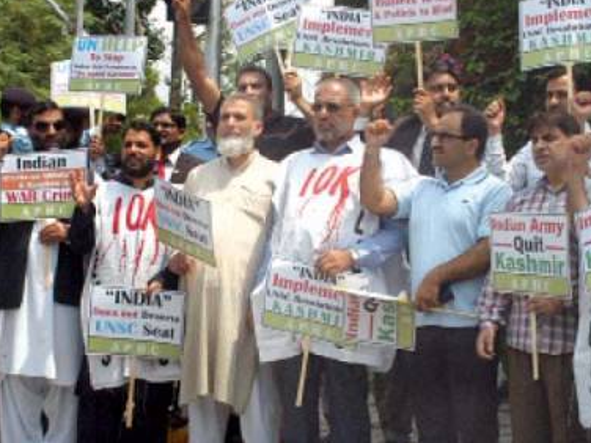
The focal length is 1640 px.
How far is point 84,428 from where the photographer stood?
8441 mm

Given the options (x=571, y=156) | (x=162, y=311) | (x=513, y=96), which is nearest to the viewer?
(x=571, y=156)

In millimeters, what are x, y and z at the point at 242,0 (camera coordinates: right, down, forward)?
(-313, -1314, 9769)

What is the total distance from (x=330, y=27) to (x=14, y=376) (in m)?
2.54

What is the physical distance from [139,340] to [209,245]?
642mm

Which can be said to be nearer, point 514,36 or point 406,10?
point 406,10

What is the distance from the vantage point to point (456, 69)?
28.9ft

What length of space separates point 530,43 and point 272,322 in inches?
74.5

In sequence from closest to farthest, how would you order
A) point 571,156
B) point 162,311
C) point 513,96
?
point 571,156
point 162,311
point 513,96

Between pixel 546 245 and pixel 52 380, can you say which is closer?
pixel 546 245

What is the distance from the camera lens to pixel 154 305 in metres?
8.23

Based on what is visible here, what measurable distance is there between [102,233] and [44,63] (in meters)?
26.0

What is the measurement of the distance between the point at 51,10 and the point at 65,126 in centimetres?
2634

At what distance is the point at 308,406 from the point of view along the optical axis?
7.92 meters

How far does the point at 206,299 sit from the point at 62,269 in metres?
0.95

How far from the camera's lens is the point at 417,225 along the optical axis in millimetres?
7642

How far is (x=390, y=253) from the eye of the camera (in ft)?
25.7

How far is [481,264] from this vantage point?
741 cm

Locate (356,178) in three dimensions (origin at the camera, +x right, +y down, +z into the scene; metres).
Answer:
(0.29, -0.21, 7.91)

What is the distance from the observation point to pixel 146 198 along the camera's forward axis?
28.1ft

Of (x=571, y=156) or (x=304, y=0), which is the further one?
(x=304, y=0)

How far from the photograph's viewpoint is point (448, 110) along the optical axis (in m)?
7.91

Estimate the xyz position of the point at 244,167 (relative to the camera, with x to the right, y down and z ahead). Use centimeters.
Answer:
(-26, -27, 830)
